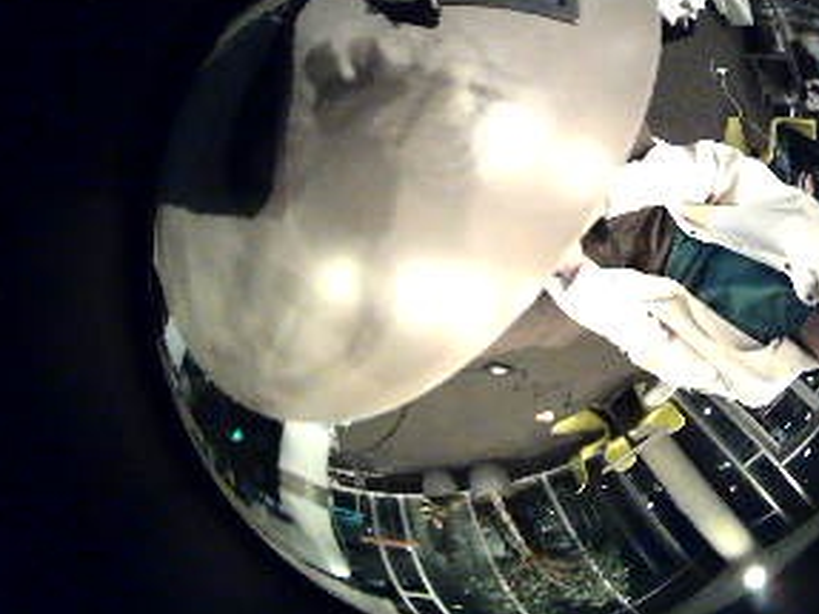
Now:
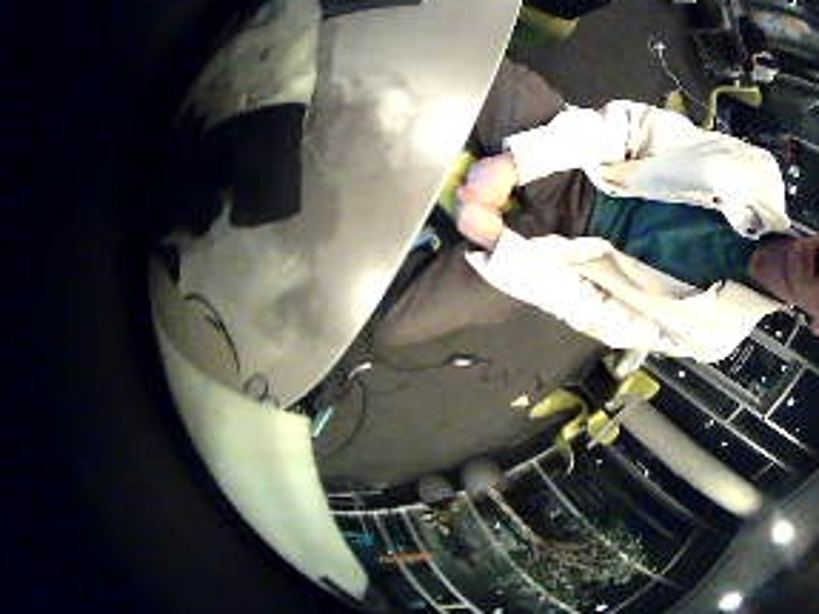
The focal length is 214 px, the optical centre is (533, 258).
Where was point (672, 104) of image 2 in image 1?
[733, 130]
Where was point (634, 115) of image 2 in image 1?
[721, 161]
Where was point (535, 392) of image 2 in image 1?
[561, 409]
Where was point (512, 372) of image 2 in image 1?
[543, 387]
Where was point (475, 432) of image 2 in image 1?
[494, 437]
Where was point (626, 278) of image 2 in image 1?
[694, 322]
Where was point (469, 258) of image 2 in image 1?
[546, 282]
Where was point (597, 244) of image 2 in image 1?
[671, 285]
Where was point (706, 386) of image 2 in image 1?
[730, 426]
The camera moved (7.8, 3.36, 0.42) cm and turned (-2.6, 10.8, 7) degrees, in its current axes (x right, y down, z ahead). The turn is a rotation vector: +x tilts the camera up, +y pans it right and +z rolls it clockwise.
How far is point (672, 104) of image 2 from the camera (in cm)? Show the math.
In image 1: (733, 130)
Lens distortion: too large to triangulate
Depth by eye ≈ 135.4 cm
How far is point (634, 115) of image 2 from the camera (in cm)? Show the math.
In image 1: (721, 161)
Lens distortion: too large to triangulate
Depth by eye ≈ 35.9 cm
